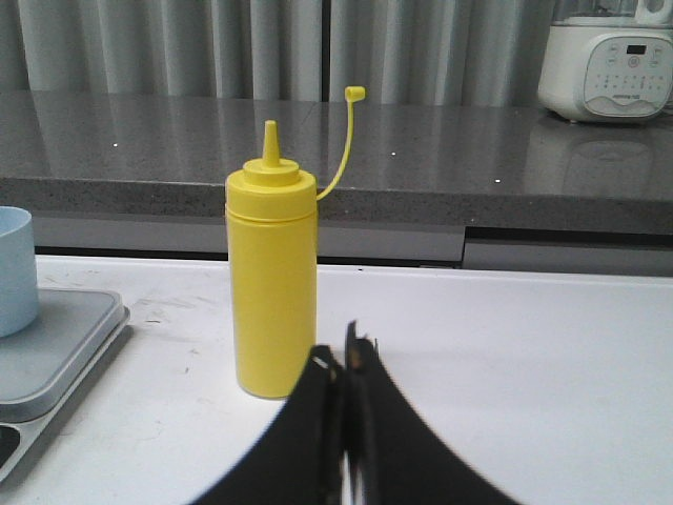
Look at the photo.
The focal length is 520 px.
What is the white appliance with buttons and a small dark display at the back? It looks like a countertop kitchen appliance, possibly a cooker or blender.
Let me know the depth of the surface at (156, 277). 570 millimetres
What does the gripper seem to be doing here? It seems to be approaching the yellow squeeze bottle, perhaps to pick it up.
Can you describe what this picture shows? A yellow squeeze bottle stands on a white surface in front of dark gripper fingers, with a light blue container on a grey platform to the left and a white appliance on a dark counter behind.
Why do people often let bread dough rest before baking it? Resting gives the yeast time to make gas, so the dough rises and the bread turns out lighter.
What distance is the surface at (21, 301) from the camera at? 393 millimetres
